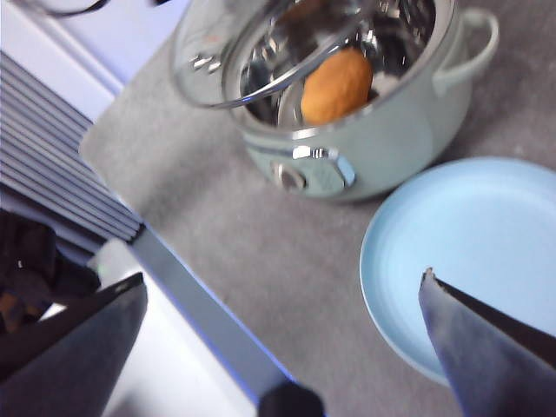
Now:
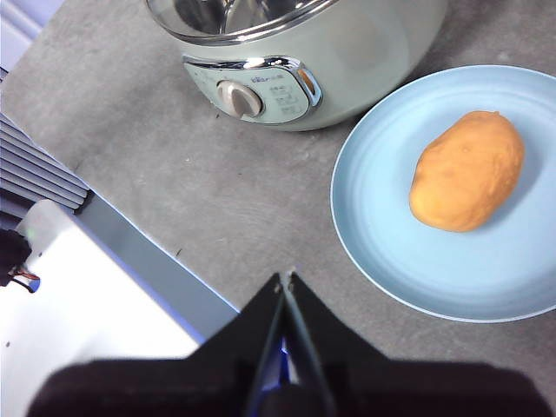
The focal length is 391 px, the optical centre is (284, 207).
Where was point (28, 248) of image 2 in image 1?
[98, 282]
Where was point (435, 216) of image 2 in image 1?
hidden
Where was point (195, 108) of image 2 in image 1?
[248, 171]
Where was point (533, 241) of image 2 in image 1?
[537, 320]
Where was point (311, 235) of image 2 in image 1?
[341, 295]
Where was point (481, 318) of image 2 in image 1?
hidden
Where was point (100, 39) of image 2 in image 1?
[171, 104]
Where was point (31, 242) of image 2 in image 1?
[101, 277]
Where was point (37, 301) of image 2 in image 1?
hidden
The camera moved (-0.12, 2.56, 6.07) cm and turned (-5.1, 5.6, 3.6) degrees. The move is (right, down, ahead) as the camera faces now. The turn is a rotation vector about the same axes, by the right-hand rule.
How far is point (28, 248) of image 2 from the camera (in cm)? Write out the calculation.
In image 1: (98, 282)
Lens distortion: small
Without the rotation = (98, 282) rotated by (5.1, -5.6, -3.6) degrees = (56, 263)
Disparity in x = 56 - 28 = 28 px
Pixels from centre = 56 - 284 = -228 px
Depth = (focal length · move right - pixels from centre · move ahead) / disparity = (391 · (-0.12) - (-228) · 6.07) / 28 = (-46.92 - (-1383.96)) / 28 = 1337.04 / 28 = 47.8 cm
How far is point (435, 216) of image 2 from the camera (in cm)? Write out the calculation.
In image 1: hidden, so can't triangulate
Depth ≈ 26.3 cm
